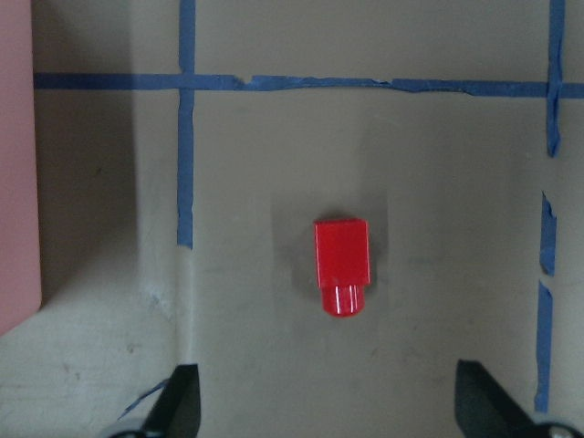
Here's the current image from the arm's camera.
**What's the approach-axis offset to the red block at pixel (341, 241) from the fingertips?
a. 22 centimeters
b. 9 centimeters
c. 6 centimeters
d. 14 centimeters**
b.

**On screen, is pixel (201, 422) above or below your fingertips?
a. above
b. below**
b.

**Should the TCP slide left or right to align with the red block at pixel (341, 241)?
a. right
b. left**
a.

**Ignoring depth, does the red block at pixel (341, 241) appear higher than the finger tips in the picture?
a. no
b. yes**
b.

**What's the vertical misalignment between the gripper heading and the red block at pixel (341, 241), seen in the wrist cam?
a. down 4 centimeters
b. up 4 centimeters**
b.

